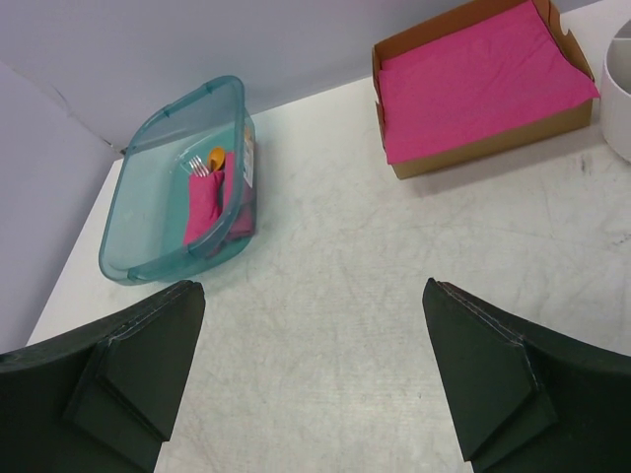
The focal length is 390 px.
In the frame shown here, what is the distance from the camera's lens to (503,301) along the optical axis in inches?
14.03

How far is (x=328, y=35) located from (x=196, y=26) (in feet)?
0.692

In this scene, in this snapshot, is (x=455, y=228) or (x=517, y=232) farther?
(x=455, y=228)

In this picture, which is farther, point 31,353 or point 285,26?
point 285,26

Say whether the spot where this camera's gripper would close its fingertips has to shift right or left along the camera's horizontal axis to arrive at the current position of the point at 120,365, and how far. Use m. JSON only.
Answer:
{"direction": "left", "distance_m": 0.041}

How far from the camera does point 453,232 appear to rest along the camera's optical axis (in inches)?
16.35

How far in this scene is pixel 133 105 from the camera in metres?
0.794

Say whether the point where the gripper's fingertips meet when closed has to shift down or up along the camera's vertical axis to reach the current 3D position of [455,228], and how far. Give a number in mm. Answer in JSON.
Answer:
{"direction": "up", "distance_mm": 26}

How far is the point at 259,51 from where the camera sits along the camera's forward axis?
637 millimetres

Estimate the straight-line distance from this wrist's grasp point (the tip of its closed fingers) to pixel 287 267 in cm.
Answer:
34.9

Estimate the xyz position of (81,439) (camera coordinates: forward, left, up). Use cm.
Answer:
(7.4, 4.5, -4.0)

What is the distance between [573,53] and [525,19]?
11.3 cm

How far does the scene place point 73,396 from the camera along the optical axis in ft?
0.236

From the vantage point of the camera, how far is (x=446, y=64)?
49.8cm

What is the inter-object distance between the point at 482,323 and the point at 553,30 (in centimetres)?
48.7

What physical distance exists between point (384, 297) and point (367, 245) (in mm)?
70

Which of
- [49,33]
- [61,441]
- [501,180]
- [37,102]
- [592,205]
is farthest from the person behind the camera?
[37,102]

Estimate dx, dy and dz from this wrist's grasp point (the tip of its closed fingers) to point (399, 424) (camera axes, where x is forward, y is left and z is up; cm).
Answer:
(19.5, -8.0, -15.0)

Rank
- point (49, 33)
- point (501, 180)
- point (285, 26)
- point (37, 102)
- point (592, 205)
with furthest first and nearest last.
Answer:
point (37, 102), point (49, 33), point (285, 26), point (501, 180), point (592, 205)

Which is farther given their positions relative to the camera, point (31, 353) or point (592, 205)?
point (592, 205)

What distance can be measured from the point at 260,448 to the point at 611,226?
39.6cm

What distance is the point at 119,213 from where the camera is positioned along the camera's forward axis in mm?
638

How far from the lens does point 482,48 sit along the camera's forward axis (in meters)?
0.484

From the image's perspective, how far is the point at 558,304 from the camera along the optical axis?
0.334 meters

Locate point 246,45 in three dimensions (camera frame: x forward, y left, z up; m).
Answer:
(0.631, 0.109, 0.310)

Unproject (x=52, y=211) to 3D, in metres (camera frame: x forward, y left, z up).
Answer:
(0.790, 0.536, 0.049)

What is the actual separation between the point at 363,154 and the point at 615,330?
0.344 metres
